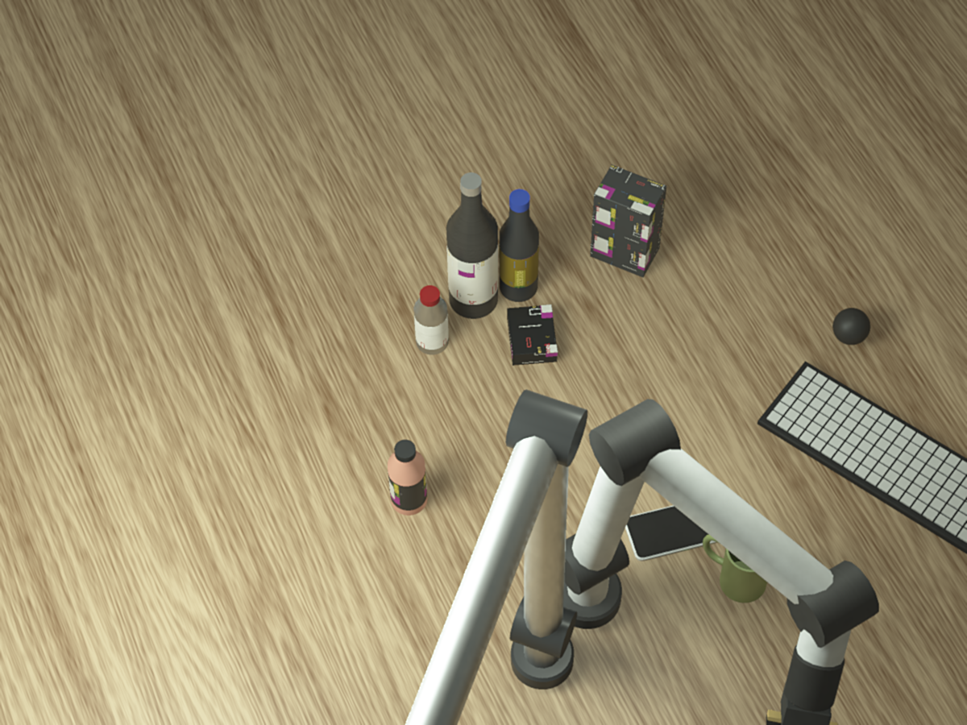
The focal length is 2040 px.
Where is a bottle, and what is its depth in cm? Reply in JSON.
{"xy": [407, 478], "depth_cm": 285.9}
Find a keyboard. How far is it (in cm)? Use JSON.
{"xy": [873, 451], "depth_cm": 297.9}
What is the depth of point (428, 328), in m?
3.029
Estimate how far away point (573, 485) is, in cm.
297.3
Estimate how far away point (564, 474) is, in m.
2.311
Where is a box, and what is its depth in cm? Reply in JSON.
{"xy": [627, 221], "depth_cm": 306.1}
